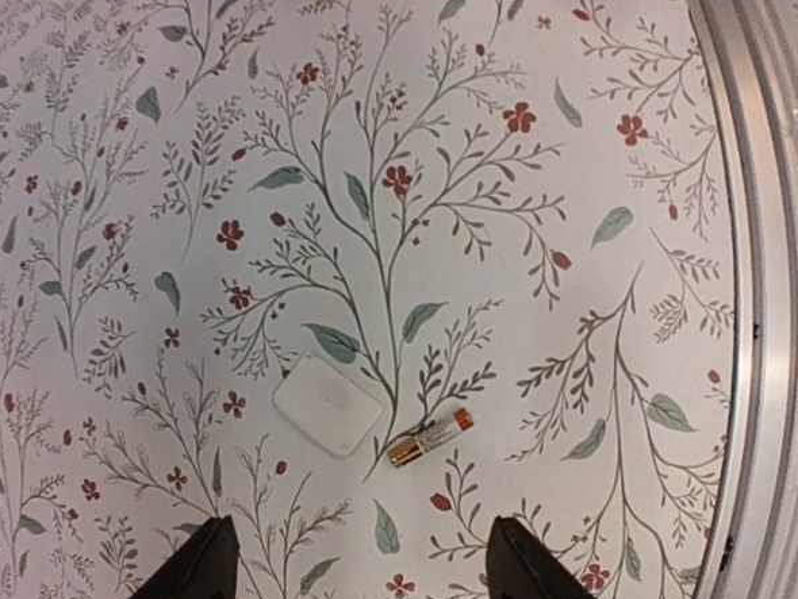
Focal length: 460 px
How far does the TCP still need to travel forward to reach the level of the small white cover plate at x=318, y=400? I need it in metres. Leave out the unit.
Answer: 0.122
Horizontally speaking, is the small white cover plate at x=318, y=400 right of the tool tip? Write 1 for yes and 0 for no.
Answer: 0
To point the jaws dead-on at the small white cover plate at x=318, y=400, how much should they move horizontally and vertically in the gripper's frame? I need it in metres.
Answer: left by 0.022, then down by 0.050
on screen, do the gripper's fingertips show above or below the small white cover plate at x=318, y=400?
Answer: below
